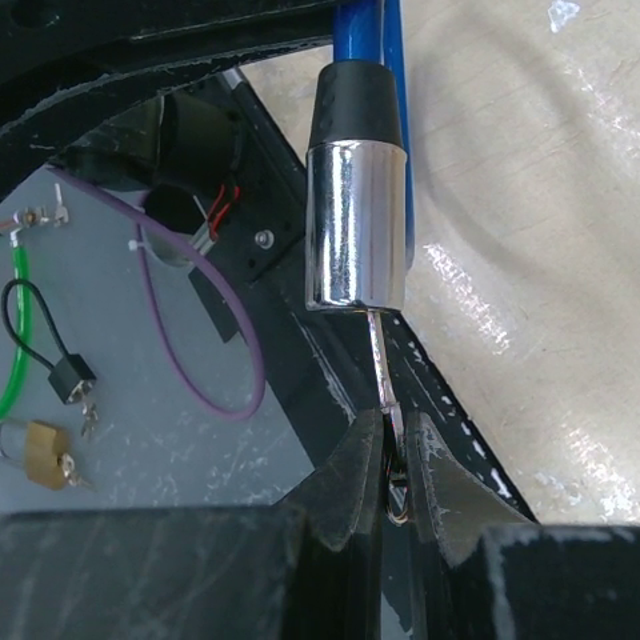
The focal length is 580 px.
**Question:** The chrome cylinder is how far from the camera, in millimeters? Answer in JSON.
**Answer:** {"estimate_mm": 134}

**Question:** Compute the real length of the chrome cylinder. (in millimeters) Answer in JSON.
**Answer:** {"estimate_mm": 39}

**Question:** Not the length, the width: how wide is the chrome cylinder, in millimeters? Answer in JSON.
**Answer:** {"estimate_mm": 23}

